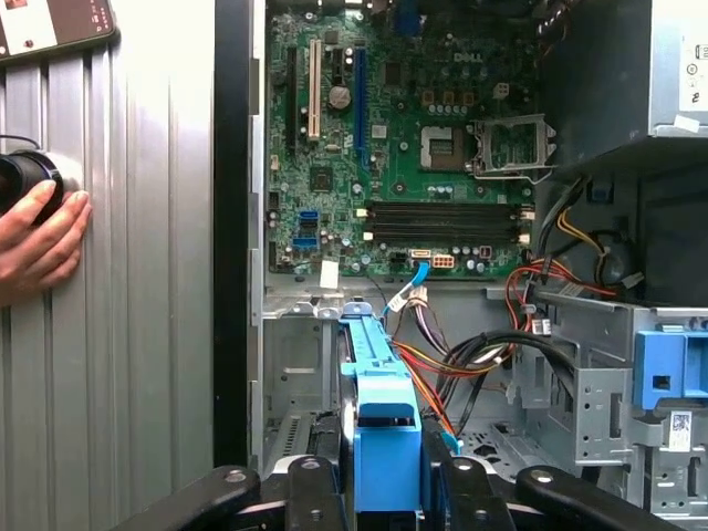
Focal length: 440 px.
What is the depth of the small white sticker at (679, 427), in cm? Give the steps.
Real size ≈ 2.5 cm
Endpoints: (679, 452), (680, 412)
Size in pixels = √((680 − 679)² + (452 − 412)²) = 40 px
Distance = focal length × real size ÷ size in pixels = 440 × 2.5 ÷ 40 = 27.5 cm
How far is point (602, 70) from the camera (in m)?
0.311
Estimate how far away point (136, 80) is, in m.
0.406
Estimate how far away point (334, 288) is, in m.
0.362
